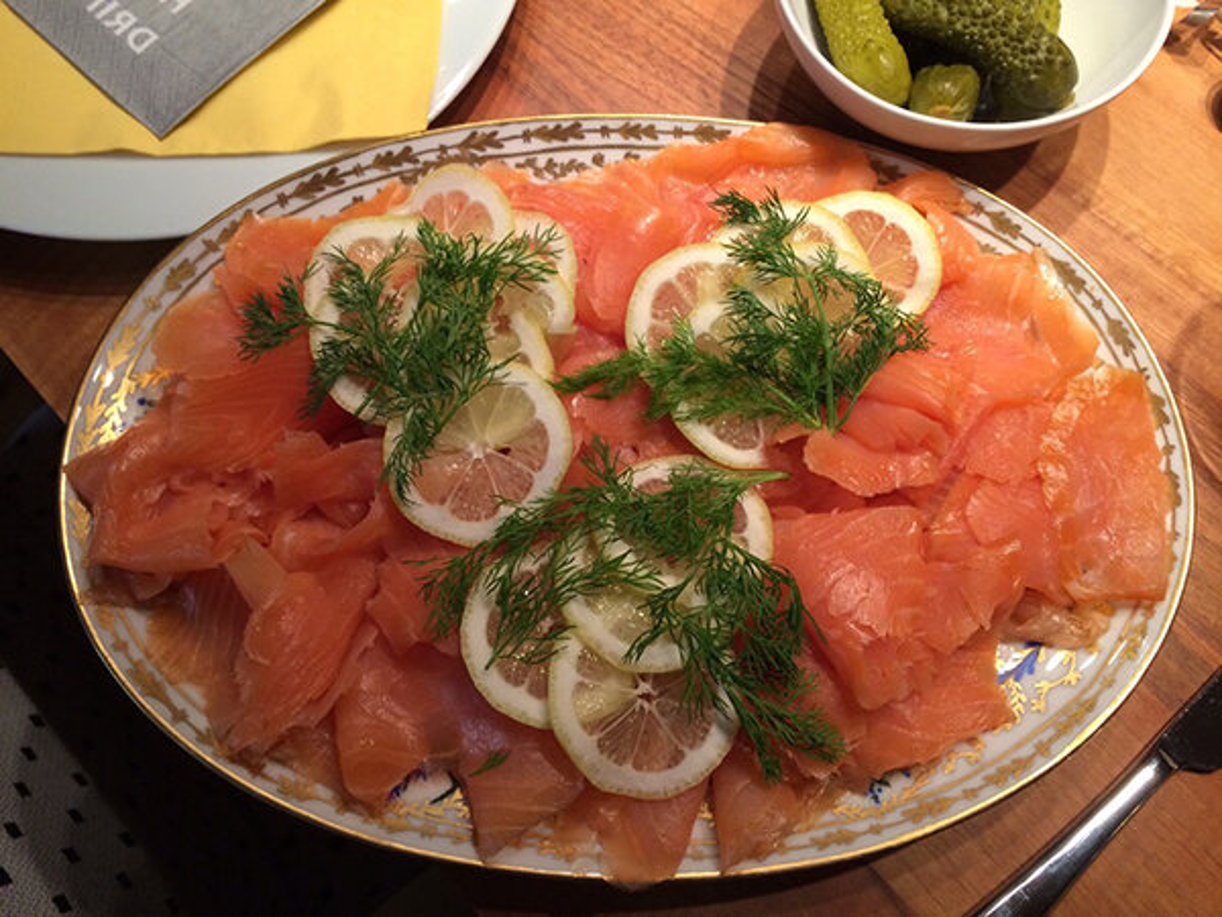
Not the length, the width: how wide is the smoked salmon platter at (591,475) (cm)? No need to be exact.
Roughly 25 cm.
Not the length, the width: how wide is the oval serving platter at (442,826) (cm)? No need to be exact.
Roughly 25 cm.
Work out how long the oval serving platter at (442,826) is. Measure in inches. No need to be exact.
Roughly 15 in.
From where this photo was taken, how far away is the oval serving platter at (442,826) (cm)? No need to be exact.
Roughly 37 cm.
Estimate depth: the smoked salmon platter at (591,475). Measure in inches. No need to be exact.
Roughly 15 in.
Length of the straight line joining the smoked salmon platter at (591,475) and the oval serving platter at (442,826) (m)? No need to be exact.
Roughly 0.12 m.
